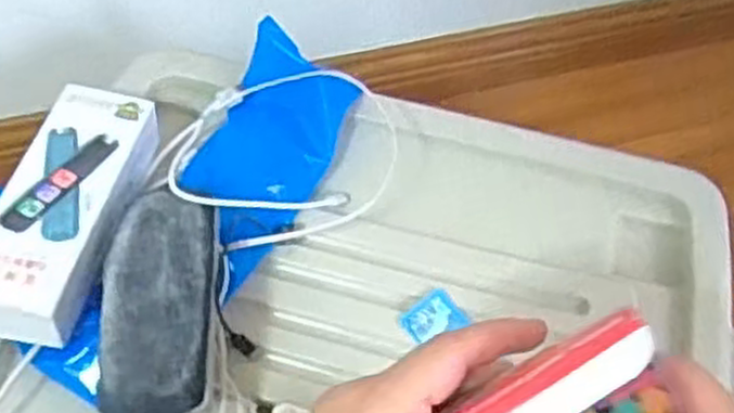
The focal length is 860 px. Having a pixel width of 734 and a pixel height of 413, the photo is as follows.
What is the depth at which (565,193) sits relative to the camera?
24.52 inches

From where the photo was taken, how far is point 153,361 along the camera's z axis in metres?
0.475

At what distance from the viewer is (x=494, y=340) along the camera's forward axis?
317 millimetres

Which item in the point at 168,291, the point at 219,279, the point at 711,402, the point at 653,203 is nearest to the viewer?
the point at 711,402

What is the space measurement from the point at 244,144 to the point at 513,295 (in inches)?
8.67

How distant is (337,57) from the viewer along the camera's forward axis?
1.166 meters

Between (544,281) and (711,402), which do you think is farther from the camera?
(544,281)

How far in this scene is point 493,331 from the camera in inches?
12.60

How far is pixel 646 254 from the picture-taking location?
0.618m

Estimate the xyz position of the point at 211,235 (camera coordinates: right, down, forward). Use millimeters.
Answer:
(-96, 18, 532)

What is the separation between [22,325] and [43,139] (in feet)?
0.440

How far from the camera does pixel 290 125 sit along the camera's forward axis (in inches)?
25.28

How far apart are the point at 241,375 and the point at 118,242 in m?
0.114

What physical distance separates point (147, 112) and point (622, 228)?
1.137 ft

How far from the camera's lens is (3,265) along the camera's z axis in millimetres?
505

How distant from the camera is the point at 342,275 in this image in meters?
0.587

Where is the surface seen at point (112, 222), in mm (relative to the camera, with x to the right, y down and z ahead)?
(-160, 10, 541)

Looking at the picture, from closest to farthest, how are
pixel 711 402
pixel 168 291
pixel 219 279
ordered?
1. pixel 711 402
2. pixel 168 291
3. pixel 219 279

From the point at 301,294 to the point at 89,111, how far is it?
0.625 feet

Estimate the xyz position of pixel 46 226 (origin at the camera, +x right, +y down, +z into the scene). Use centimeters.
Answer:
(-19.5, 1.2, 52.6)

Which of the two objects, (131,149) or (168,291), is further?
(131,149)

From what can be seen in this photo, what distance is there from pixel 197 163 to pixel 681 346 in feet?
1.156
